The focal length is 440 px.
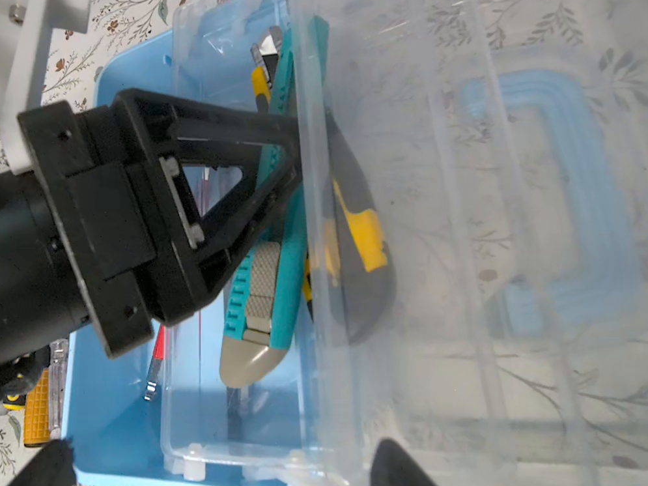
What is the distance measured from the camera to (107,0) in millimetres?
430

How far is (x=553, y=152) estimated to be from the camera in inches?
10.32

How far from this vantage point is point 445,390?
0.251m

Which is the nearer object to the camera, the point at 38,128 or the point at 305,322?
the point at 38,128

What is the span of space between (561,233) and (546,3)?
0.128 m

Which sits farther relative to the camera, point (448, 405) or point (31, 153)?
point (448, 405)

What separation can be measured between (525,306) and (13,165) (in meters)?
0.238

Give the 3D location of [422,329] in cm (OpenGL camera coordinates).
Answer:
(5.0, -4.4, -26.1)

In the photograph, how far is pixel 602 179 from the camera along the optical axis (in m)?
0.253

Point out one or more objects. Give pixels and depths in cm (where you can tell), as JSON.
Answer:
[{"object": "clear inner tray", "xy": [228, 428]}, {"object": "teal utility knife", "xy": [288, 253], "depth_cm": 19.3}, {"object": "tool kit", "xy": [119, 428], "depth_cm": 26.9}, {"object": "blue handle", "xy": [593, 199], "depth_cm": 25.2}]

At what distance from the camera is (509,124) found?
0.272m

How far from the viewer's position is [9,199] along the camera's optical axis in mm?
113

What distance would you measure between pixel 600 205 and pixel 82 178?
9.54 inches

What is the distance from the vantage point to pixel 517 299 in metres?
0.251

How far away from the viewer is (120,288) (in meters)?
0.105

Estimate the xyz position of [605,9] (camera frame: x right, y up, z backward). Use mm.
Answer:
(146, 119, -271)

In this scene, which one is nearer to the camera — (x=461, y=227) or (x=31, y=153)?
(x=31, y=153)

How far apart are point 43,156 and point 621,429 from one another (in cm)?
25.2
